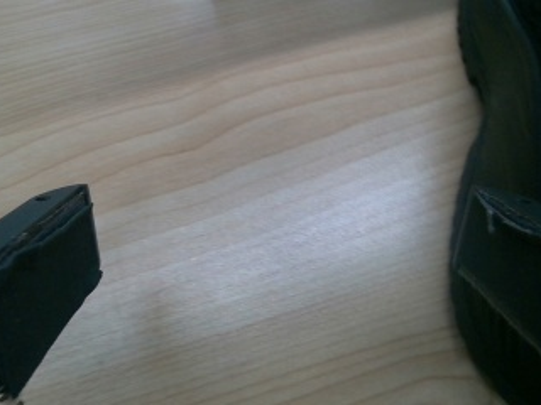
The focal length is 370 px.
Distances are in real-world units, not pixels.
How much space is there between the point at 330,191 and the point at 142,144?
75mm

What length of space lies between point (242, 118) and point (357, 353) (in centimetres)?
9.7

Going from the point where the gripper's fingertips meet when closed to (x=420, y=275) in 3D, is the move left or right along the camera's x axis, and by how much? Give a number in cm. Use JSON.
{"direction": "right", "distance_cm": 4.5}

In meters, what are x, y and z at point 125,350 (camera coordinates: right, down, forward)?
(-0.044, 0.045, 0.109)

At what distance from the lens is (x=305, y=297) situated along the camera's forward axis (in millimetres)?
119

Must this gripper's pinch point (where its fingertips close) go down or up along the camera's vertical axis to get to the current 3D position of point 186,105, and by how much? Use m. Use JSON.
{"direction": "up", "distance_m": 0.047}

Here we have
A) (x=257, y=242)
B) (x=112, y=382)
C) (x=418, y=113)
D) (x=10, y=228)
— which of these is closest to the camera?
(x=10, y=228)

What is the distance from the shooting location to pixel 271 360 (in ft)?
0.360

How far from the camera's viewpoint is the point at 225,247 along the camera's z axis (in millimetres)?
125

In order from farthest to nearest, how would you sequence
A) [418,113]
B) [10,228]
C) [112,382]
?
[418,113] → [112,382] → [10,228]

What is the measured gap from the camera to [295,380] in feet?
0.353

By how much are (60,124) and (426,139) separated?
0.149 m

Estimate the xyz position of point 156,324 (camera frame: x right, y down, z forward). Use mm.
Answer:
(-36, 38, 112)

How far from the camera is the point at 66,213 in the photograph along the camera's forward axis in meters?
0.077

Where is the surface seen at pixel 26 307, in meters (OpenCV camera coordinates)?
(-0.043, 0.019, 0.062)

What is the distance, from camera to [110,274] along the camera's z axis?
0.389 ft

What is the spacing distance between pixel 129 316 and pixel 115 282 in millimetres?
12

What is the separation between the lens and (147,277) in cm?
11.9

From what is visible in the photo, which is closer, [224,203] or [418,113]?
[224,203]

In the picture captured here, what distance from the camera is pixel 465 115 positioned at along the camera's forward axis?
15.6 centimetres

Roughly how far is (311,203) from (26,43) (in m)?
0.153

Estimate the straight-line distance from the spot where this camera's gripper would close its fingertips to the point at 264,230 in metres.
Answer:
0.017

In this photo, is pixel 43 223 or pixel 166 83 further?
pixel 166 83

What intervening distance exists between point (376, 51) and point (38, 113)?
0.497ft

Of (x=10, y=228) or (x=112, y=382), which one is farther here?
(x=112, y=382)

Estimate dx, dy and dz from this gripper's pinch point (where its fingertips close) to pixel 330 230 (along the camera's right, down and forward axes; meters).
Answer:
(0.016, 0.003, 0.017)

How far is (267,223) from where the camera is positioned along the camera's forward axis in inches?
5.11
